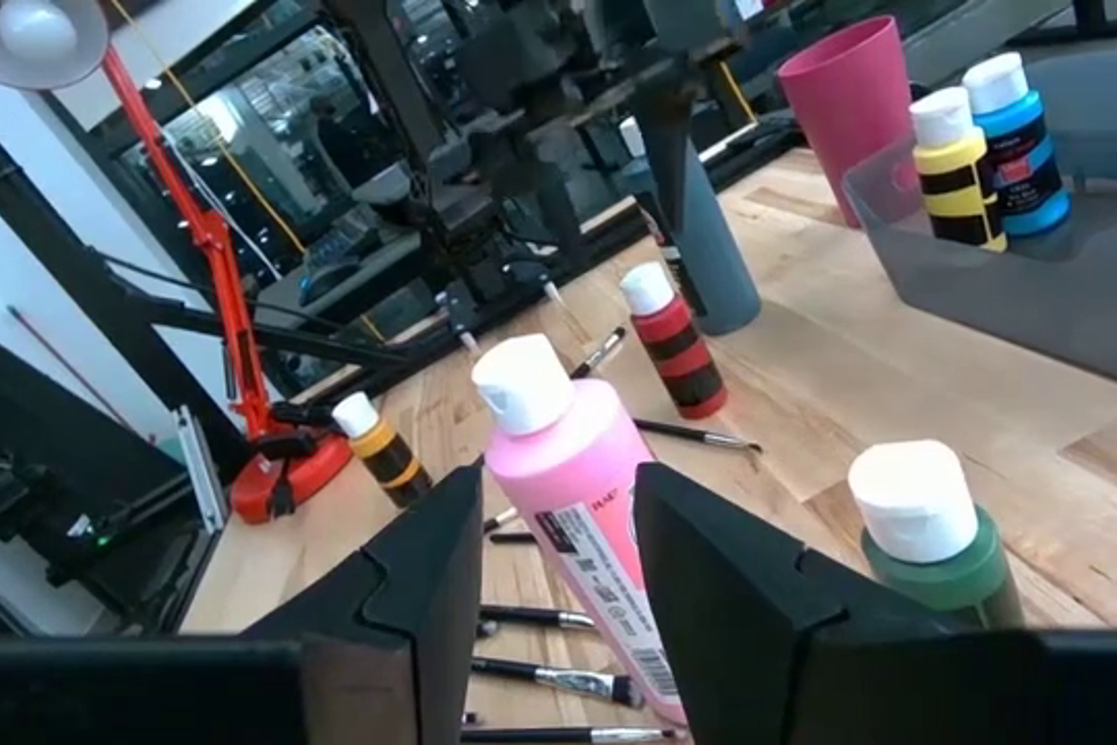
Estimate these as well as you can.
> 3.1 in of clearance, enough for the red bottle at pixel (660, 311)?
yes
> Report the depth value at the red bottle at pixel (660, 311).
approximately 0.393 m
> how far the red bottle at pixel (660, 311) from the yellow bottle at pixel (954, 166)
approximately 0.186 m
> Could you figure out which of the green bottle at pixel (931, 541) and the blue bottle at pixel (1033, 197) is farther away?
the blue bottle
